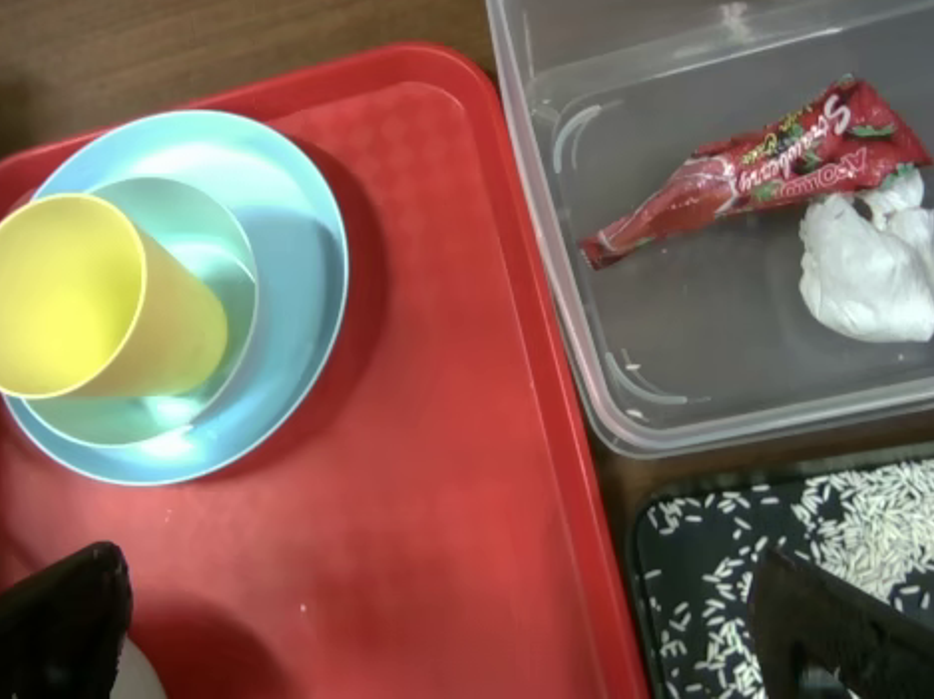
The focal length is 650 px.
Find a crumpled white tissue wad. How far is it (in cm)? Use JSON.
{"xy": [875, 261], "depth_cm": 23.1}
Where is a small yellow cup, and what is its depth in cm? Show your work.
Position in the image: (86, 299)
Endpoints: (93, 196), (93, 397)
Size in the image = 397 - 196 = 201 px
Actual size ≈ 7.1 cm
Depth = focal length * actual size / size in the image = 650 * 7.1 / 201 = 23.0 cm
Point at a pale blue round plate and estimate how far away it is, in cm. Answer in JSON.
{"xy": [303, 261], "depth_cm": 30.8}
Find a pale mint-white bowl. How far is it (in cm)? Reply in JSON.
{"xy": [218, 233], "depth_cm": 30.6}
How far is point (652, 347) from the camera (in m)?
0.276
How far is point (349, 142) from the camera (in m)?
0.322
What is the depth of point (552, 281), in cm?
19.0
